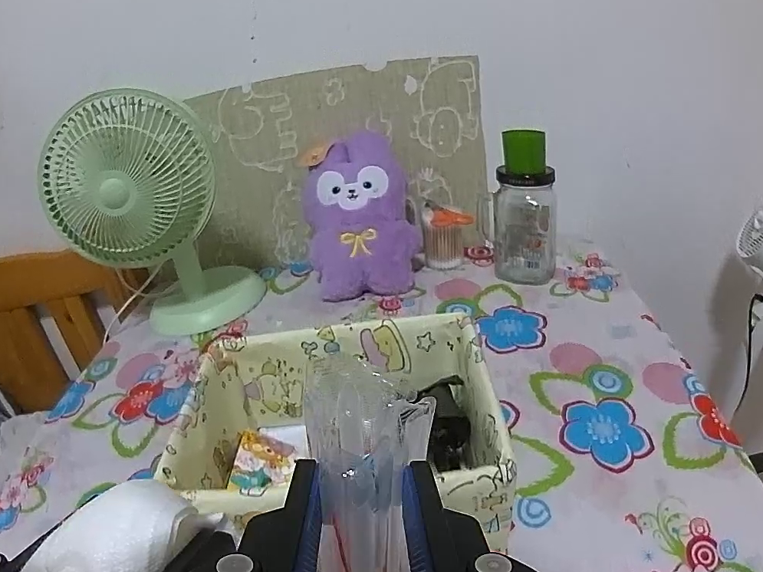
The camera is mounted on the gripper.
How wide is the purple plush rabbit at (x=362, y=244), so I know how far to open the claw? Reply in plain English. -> Roughly 12.2 centimetres.
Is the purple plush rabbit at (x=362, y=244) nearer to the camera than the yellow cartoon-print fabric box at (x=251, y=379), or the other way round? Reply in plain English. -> The yellow cartoon-print fabric box is nearer.
